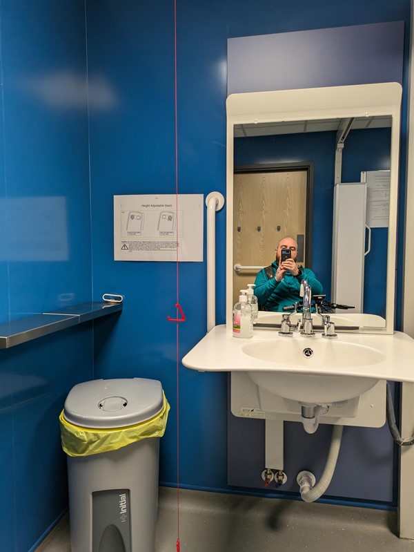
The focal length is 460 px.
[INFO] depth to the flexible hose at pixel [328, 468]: 1.48 m
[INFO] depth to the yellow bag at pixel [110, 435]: 1.29 m
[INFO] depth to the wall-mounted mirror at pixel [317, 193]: 1.51 m
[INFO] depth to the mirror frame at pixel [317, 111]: 1.49 m
